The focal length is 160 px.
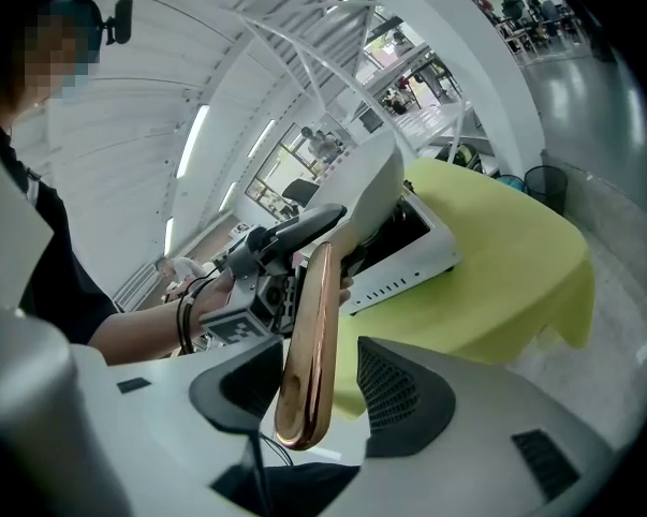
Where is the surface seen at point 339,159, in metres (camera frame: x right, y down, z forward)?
(0.232, -1.392, 2.070)

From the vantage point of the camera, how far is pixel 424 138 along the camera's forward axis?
69.8cm

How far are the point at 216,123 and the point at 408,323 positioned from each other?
12.675 ft

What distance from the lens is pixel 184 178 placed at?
8.212 ft

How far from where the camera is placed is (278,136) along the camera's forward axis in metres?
4.307

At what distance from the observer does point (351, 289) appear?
11.59 inches

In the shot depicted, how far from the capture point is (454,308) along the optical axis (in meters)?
0.197

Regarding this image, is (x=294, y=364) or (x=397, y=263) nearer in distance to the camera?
(x=294, y=364)

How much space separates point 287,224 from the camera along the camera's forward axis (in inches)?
7.19

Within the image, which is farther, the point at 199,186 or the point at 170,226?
the point at 199,186

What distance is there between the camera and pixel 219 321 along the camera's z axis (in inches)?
4.86

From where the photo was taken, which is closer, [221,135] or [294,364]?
[294,364]

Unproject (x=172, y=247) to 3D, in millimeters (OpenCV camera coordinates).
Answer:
(-4499, -344, 3756)

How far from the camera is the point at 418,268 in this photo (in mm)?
221

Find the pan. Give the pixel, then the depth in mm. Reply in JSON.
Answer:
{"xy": [367, 194], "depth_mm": 190}

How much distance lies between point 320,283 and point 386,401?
82mm

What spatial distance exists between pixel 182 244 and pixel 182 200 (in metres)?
1.797

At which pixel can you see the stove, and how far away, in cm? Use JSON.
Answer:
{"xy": [415, 257], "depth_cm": 21.8}

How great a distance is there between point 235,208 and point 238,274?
20.723 feet
